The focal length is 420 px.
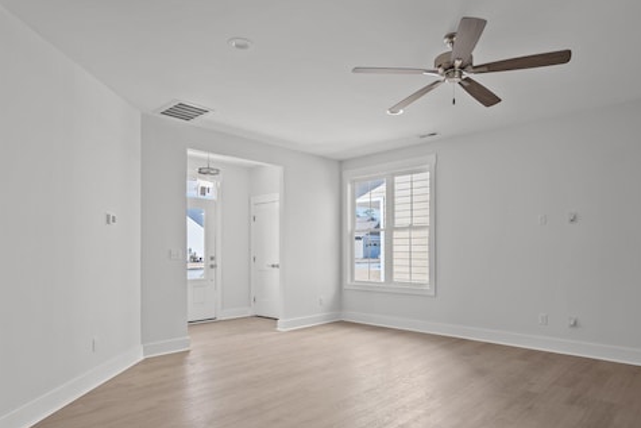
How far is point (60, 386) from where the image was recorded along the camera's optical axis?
3.35 metres

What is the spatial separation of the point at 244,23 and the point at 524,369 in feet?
13.0

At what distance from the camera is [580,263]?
4519 millimetres

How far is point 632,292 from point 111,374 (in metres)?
5.32

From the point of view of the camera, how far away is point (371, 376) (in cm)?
392

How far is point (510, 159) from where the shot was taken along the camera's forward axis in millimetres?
5217

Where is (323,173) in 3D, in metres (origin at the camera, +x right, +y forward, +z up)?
(0.07, 7.11, 0.66)

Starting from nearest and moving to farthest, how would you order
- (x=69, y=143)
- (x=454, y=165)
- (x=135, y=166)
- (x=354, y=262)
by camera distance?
(x=69, y=143) → (x=135, y=166) → (x=454, y=165) → (x=354, y=262)

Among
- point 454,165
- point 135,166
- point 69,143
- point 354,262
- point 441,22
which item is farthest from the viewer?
point 354,262

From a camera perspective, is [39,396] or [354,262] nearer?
[39,396]

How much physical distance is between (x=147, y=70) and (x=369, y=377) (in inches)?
134

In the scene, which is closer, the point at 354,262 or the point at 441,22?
the point at 441,22

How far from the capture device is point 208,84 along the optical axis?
414 centimetres

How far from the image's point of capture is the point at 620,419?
2.76 m

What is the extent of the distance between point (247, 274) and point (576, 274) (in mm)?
5508

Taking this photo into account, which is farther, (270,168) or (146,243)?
(270,168)

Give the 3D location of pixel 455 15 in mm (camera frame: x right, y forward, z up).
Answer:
(896, 2803, 1298)

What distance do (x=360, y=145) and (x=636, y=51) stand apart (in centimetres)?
364

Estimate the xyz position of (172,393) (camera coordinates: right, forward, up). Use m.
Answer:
(-1.25, 3.58, -1.52)

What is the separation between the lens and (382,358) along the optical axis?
4.55 m

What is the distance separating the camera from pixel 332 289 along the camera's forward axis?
7080 millimetres

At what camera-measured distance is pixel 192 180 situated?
7.39 meters

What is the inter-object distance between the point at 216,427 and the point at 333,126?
3.71 m
